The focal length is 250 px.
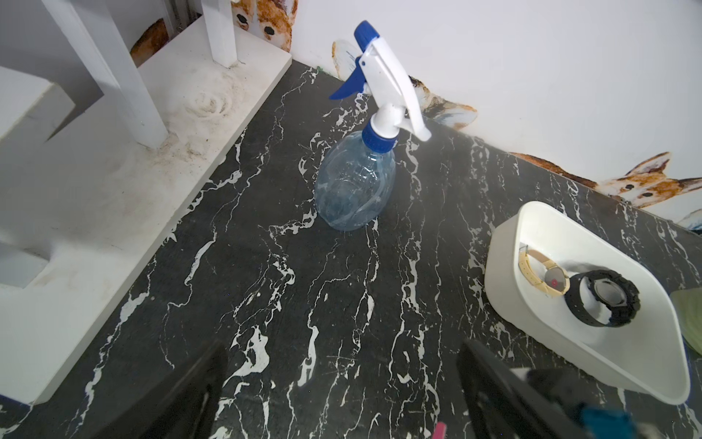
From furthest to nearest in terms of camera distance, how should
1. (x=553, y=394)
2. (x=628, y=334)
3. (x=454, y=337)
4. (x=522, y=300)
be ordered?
(x=628, y=334) → (x=454, y=337) → (x=522, y=300) → (x=553, y=394)

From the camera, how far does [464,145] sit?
44.8 centimetres

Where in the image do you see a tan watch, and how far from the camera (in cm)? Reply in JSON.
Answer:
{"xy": [540, 273], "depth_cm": 36.1}

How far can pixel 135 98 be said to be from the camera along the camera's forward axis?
0.234 m

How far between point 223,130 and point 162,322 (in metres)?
0.216

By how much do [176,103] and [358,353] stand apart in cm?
36.2

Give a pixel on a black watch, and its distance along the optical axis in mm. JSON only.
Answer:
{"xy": [602, 298], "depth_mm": 329}

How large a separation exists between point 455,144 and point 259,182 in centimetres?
34.3

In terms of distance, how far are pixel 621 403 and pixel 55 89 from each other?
627mm

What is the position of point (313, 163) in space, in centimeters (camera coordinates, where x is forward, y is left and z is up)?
(35.0, 4.3, 6.6)

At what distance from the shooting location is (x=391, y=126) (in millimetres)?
200

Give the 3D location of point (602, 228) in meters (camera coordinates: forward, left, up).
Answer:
(0.452, -0.480, -0.026)

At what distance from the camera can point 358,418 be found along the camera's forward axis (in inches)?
9.49

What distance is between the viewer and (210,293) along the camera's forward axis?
9.90 inches

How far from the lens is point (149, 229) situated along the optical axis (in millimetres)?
249

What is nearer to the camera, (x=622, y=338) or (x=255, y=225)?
(x=255, y=225)

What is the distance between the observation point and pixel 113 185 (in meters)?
0.258

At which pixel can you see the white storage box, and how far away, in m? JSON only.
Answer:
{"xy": [501, 266], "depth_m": 0.306}

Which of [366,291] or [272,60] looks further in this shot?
[272,60]

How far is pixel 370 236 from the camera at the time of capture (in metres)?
0.326
